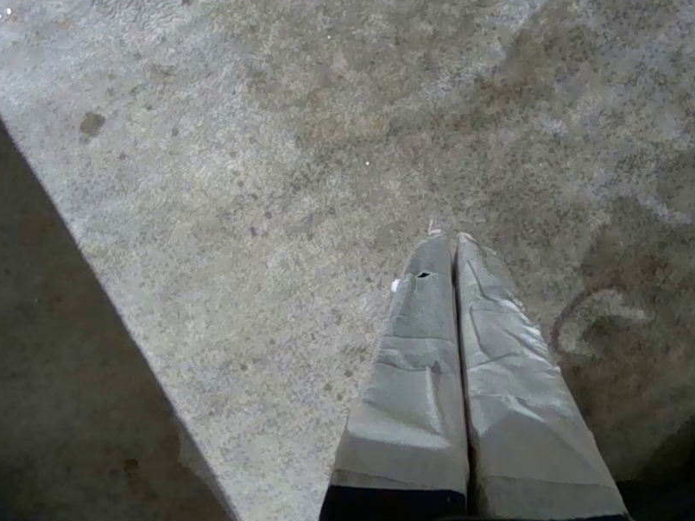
The distance between the lens and the surface at (206, 247) is 53.4cm.
The surface at (355, 172) appears at a camera distance of 51.2cm.
A string stretched from the surface at (263, 33) to the surface at (571, 24) would measure 26.9cm.
The z-distance from the camera to the surface at (571, 24) is 47.7cm.
Seen from the camera, the surface at (569, 118) lies at a depth of 48.8cm.
The surface at (206, 247) lies at a distance from the surface at (344, 335) of about 15.2cm.
The surface at (344, 335) lies at roughly 53.3cm from the camera.
The z-distance from the camera to the surface at (663, 10) is 46.8cm.
